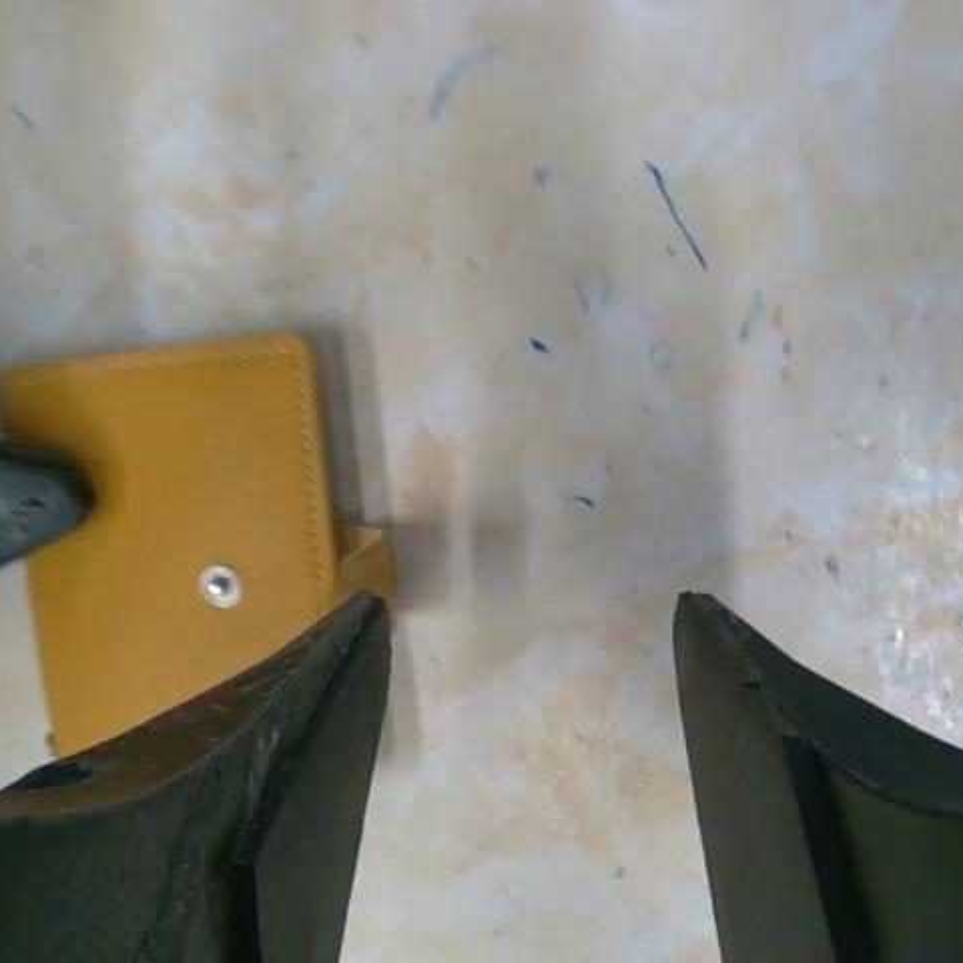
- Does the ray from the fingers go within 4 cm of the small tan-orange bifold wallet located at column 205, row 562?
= No
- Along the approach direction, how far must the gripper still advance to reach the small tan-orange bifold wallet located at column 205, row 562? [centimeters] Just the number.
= 2.8
